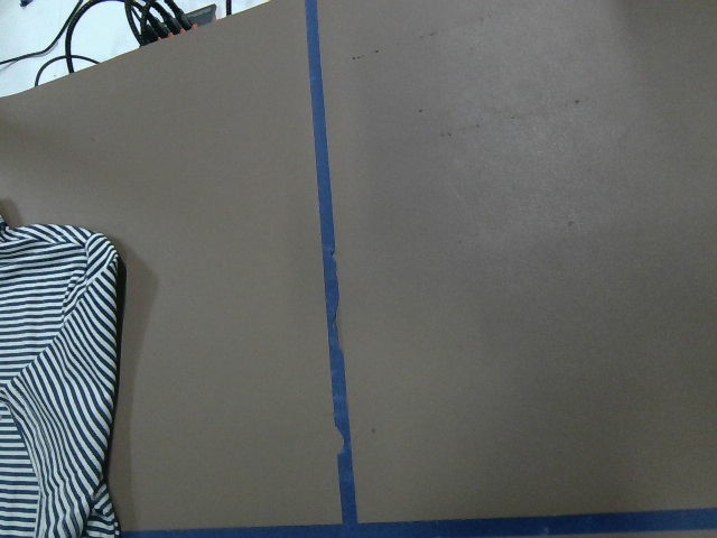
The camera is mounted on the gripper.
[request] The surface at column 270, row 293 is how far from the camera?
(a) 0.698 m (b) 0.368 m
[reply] b
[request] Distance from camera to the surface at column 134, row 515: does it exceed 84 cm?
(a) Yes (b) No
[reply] b
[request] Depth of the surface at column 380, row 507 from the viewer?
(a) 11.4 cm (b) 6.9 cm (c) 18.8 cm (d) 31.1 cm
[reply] d
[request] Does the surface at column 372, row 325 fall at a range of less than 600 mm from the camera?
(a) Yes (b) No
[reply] a
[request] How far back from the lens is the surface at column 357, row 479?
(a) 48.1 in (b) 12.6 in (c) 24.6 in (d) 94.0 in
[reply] b
